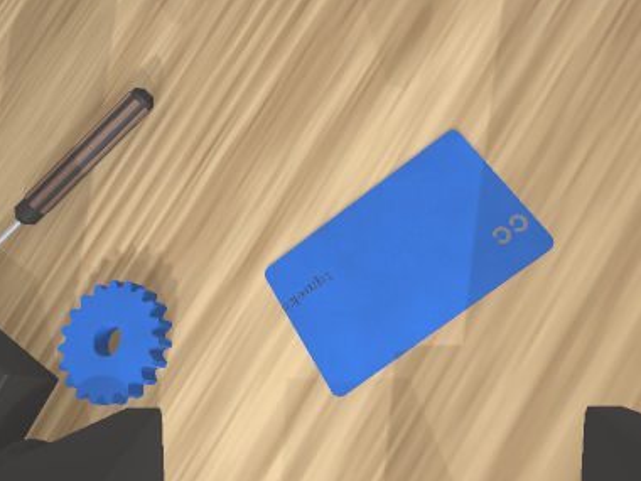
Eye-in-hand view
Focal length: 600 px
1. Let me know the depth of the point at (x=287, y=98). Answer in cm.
24.0 centimetres
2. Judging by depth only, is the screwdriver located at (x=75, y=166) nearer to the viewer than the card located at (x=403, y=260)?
no
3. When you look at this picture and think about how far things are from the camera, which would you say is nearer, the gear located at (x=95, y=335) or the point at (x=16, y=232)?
the gear located at (x=95, y=335)
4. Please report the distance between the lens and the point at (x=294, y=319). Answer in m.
0.211 metres
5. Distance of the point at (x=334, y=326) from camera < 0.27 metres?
yes
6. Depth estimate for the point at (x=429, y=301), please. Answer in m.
0.196 metres
